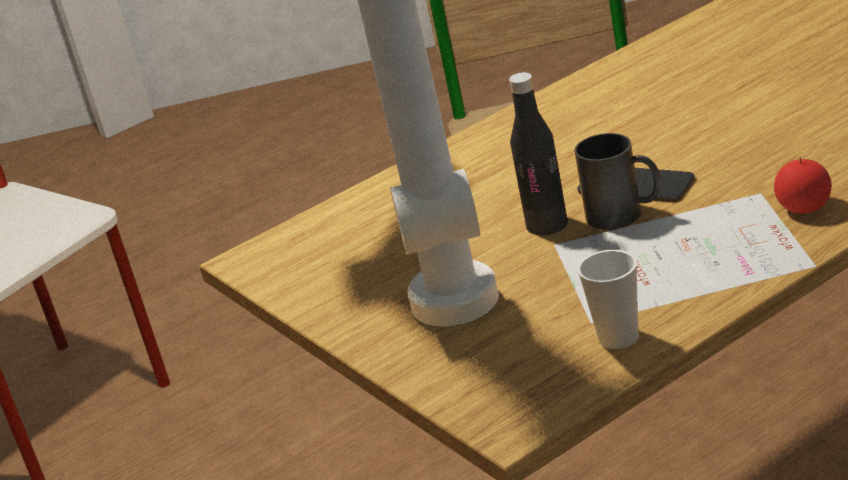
Q1. Give an estimate of the overall length of the cup near x=612, y=296.
A1. 0.4 ft.

Q2. Figure out the length of the bottle near x=535, y=162.
A2. 0.8 ft.

Q3. How about the cup near x=612, y=296, does it exceed 0.1 ft across? Write 1 for yes and 0 for no.
A3. 1

Q4. Determine whether the bottle near x=535, y=162 is wider than 0.08 ft. Write 1 for yes and 0 for no.
A4. 1

